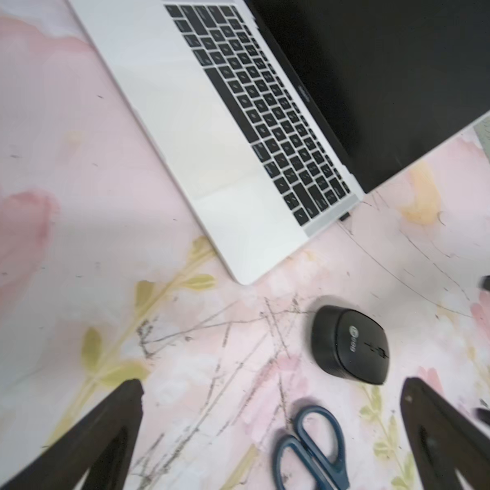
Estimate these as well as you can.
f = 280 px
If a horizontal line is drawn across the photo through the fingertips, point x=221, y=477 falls below it.
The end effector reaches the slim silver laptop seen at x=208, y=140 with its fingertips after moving 6.3 cm to the left, 4.6 cm up and 22.3 cm forward.
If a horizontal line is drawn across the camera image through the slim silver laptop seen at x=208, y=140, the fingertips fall below it.
